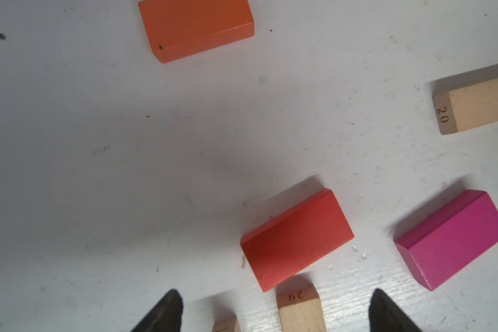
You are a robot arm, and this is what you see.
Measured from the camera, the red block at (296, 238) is 0.143m away.
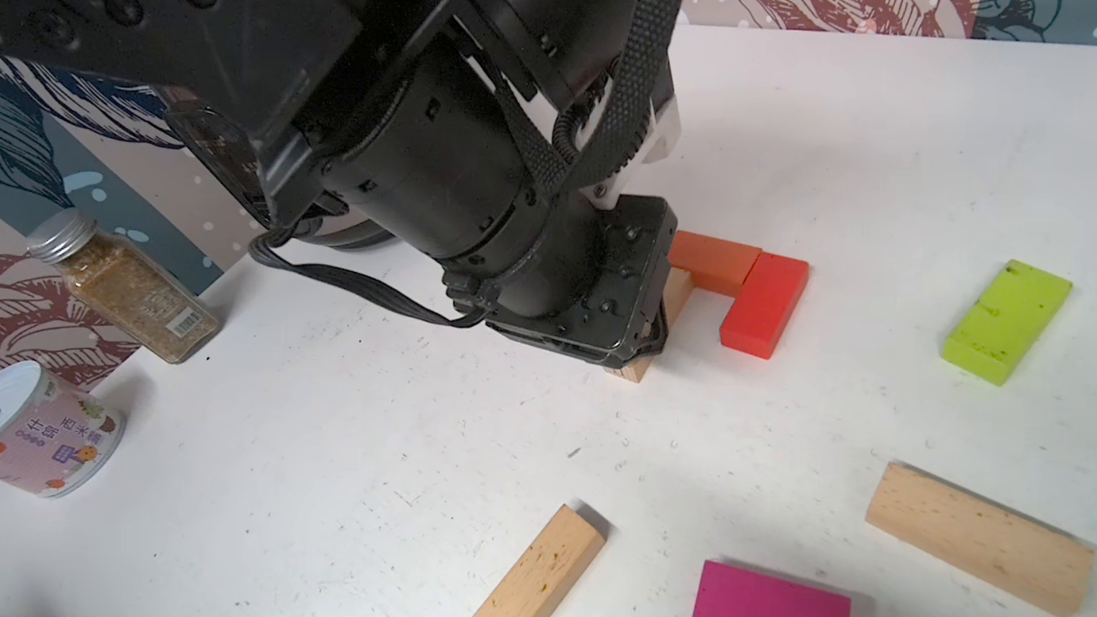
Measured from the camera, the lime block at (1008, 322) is 0.261m away.
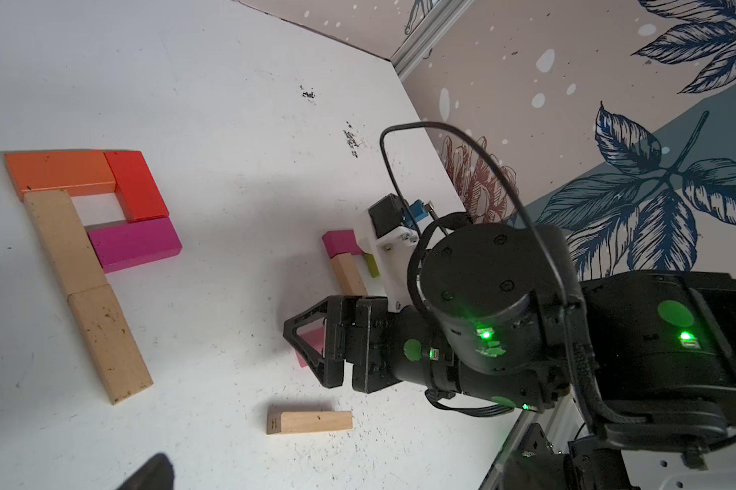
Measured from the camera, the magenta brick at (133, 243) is 0.261m away.
